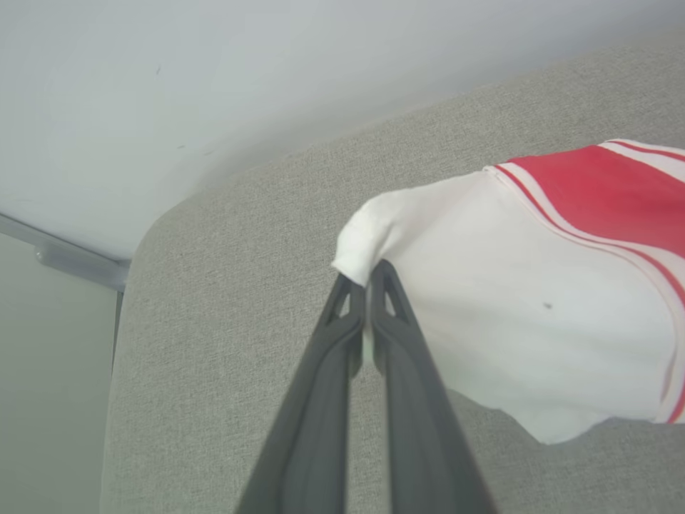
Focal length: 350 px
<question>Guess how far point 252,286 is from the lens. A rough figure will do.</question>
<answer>Roughly 298 millimetres</answer>
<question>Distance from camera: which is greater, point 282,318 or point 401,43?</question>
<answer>Point 401,43</answer>
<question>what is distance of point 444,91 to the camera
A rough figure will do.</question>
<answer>Roughly 469 millimetres</answer>
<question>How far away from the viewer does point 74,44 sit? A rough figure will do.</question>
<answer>Roughly 417 millimetres</answer>
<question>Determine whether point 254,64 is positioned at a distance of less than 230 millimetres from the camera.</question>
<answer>No</answer>
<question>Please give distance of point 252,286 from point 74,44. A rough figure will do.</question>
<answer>Roughly 386 millimetres</answer>
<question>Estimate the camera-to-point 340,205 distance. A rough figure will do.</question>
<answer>Roughly 302 millimetres</answer>
